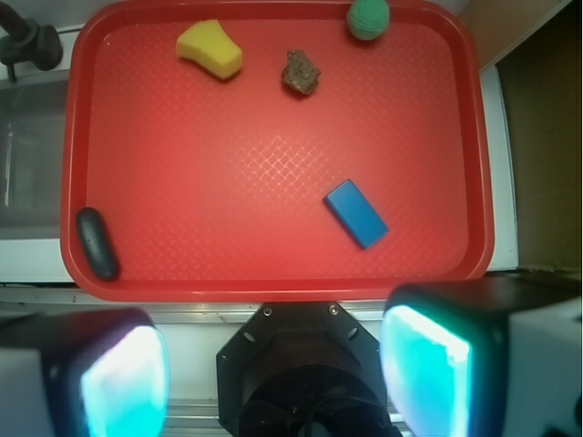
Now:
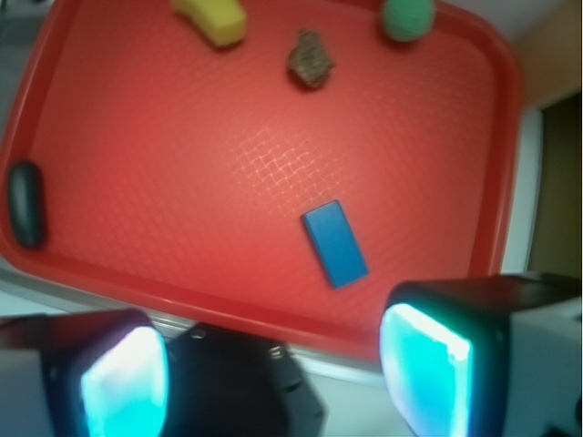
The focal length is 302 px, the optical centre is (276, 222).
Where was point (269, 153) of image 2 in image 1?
[284, 155]
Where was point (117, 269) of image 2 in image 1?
[185, 278]
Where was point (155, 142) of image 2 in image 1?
[191, 168]
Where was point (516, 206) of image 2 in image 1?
[493, 149]
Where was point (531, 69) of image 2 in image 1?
[478, 35]
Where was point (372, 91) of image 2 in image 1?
[354, 85]
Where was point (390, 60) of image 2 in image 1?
[362, 57]
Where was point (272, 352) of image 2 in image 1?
[330, 310]
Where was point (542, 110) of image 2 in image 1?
[496, 64]
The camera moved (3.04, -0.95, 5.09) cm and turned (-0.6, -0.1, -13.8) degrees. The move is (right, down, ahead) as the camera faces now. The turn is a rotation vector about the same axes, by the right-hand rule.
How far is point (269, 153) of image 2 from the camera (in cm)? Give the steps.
Match in image 1: (284, 155)
Lens distortion: small
With the camera's turn undone = (284, 155) rotated by (0.6, 0.1, 13.8) degrees = (301, 156)
Parallax in x = 301 - 269 = 32 px
Pixels from centre = 301 - 276 = 25 px
Depth = (focal length × move right - pixels from centre × move ahead) / parallax = (302 × 3.04 - 25 × 5.09) / 32 = (918.08 - 127.25) / 32 = 790.83 / 32 = 24.7 cm
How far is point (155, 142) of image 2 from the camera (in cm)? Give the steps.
Match in image 1: (191, 168)
Lens distortion: small
With the camera's turn undone = (191, 168) rotated by (0.6, 0.1, 13.8) degrees = (207, 146)
Parallax in x = 207 - 155 = 52 px
Pixels from centre = 207 - 276 = -69 px
Depth = (focal length × move right - pixels from centre × move ahead) / parallax = (302 × 3.04 - (-69) × 5.09) / 52 = (918.08 - (-351.21)) / 52 = 1269.29 / 52 = 24.4 cm
